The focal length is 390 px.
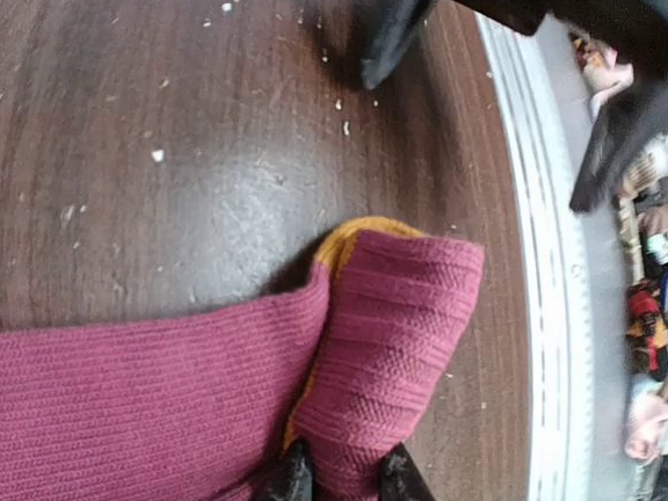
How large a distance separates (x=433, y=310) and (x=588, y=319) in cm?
27.1

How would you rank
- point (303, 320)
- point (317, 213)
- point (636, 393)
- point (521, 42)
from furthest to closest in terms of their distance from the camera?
point (636, 393)
point (521, 42)
point (317, 213)
point (303, 320)

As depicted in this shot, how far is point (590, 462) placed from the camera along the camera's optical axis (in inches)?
10.28

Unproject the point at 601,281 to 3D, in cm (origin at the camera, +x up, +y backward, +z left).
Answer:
(-2.9, -32.1, -26.2)

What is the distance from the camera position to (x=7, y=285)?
64 millimetres

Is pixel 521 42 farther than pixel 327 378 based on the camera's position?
Yes

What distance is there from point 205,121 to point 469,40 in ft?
0.678

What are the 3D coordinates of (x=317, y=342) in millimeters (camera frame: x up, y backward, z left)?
(-25, -102, 5)

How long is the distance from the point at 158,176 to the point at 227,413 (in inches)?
2.38

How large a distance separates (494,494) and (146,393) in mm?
179

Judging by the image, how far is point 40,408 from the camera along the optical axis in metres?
0.059

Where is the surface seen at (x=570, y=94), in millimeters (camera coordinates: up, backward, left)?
(190, -387, -283)

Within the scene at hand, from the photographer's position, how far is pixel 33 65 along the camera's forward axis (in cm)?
7.1

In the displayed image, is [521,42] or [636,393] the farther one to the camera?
[636,393]

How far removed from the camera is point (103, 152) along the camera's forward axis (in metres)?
0.083

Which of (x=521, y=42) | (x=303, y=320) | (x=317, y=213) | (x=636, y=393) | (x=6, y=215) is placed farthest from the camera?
(x=636, y=393)

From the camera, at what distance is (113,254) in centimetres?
8.1

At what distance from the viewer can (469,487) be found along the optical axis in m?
0.150

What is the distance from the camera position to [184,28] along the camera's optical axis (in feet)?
0.330

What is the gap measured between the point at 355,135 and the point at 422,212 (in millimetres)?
43

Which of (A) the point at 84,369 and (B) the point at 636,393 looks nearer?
(A) the point at 84,369

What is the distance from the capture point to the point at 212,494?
3.14 inches

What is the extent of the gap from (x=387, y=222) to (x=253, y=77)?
66 millimetres
